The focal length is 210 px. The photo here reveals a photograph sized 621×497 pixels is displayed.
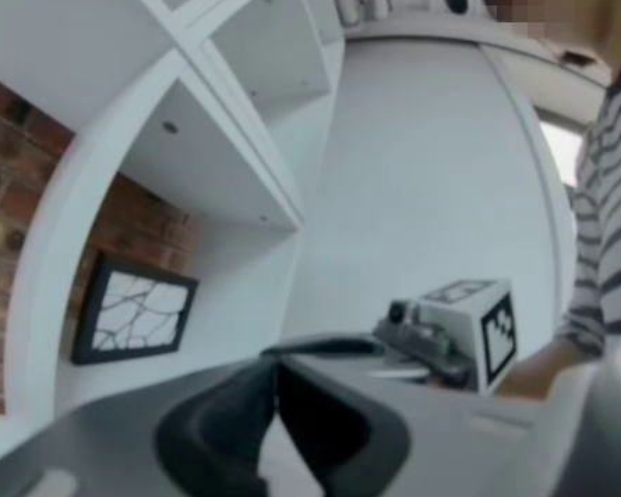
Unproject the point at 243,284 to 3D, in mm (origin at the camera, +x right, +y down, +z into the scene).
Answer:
(-106, 57, 320)

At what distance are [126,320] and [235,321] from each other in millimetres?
165

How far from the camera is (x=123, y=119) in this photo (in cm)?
7.0

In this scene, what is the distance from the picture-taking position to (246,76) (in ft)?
1.268

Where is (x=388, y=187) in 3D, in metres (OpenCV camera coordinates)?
(0.262, -0.200, 0.684)

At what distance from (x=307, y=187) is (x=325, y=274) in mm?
344

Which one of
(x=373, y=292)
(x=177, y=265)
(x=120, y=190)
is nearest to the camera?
(x=120, y=190)

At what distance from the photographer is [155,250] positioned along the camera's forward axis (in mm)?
380

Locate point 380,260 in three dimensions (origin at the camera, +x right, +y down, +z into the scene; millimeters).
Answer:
(205, 34, 615)

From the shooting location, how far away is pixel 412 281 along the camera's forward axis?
575 mm

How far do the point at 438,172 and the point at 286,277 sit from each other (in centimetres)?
66.1

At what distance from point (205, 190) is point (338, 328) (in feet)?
1.626

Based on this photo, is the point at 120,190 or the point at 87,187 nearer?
the point at 87,187

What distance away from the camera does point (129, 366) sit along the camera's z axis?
0.154 m

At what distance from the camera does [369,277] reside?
23.89 inches

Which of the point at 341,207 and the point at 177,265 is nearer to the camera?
the point at 177,265

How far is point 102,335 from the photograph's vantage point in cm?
13.2

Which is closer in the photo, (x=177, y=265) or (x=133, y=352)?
(x=133, y=352)

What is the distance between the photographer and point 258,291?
309 millimetres

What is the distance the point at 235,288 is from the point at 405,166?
68.1 cm

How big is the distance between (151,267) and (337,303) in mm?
501

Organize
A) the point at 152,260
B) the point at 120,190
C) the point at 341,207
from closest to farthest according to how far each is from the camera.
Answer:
the point at 120,190 < the point at 152,260 < the point at 341,207

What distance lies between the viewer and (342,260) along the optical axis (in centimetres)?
64.1
